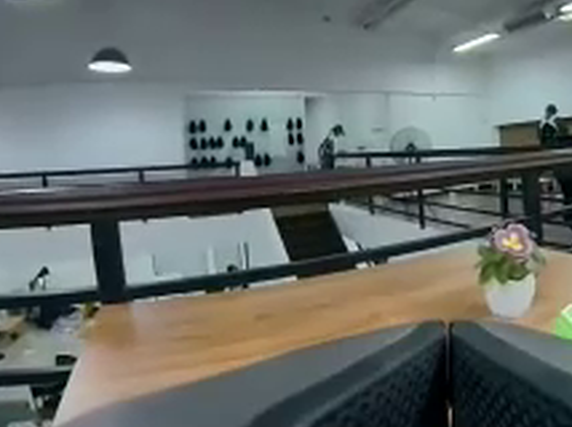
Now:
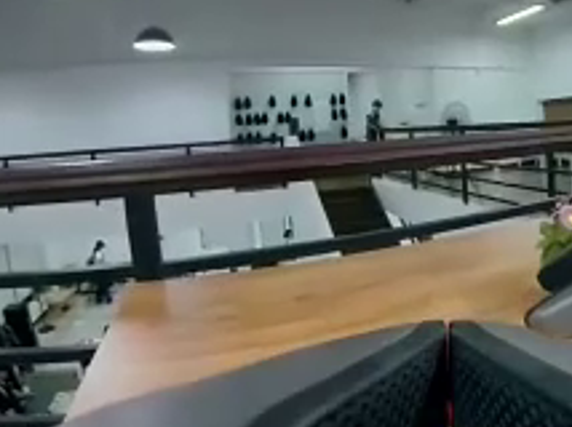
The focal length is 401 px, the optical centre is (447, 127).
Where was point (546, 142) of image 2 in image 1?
[502, 168]
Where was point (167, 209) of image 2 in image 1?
[127, 234]
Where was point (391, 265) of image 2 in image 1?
[346, 287]
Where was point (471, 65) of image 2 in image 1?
[428, 91]
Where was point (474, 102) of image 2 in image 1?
[431, 128]
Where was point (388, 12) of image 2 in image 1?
[346, 38]
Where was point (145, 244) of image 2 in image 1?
[110, 267]
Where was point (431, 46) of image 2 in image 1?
[388, 72]
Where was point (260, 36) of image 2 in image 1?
[217, 59]
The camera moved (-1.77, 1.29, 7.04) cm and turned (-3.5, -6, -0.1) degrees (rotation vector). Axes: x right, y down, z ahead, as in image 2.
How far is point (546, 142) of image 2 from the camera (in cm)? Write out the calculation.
Same point in image 1: (502, 168)
Lens distortion: small
With the camera's turn undone = (502, 168) rotated by (3.5, 6, 0.1) degrees = (545, 144)
Disparity in y = 144 - 142 = 2 px, too small to triangulate
Depth ≈ 118.3 cm
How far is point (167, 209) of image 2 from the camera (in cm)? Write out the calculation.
Same point in image 1: (127, 234)
Lens distortion: too large to triangulate
Depth ≈ 457.0 cm
